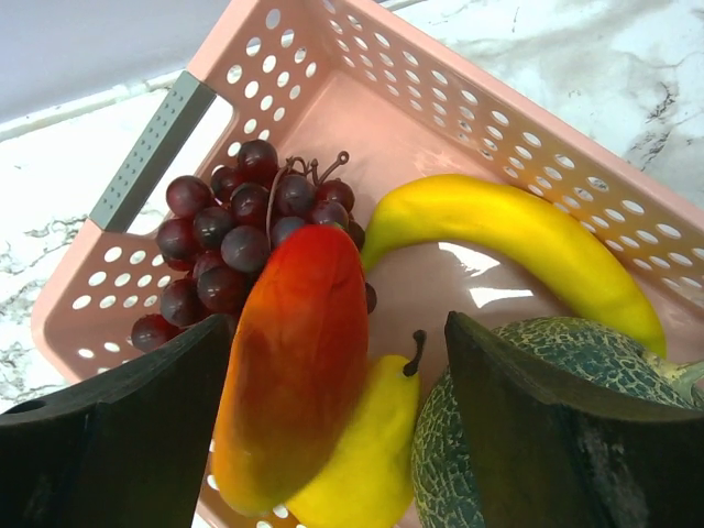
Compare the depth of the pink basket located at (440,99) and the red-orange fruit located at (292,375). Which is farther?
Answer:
The pink basket
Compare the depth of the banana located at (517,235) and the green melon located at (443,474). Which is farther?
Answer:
The banana
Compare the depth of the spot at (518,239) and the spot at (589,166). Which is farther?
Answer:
The spot at (518,239)
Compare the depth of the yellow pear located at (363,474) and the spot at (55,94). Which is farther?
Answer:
The spot at (55,94)
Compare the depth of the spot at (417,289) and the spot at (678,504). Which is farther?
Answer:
The spot at (417,289)
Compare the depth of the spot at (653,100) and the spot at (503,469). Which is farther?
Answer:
The spot at (653,100)
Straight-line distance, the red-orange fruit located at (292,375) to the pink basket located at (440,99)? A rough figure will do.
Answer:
13 centimeters
